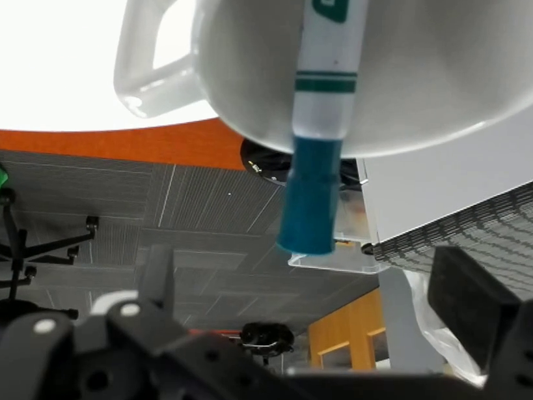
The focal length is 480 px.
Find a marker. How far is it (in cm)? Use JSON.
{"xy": [325, 113], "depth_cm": 12.7}
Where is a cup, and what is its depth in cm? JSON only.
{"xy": [441, 70], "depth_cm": 13.2}
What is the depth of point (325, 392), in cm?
9.0
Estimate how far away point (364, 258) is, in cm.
215.0
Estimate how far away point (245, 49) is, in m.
0.124
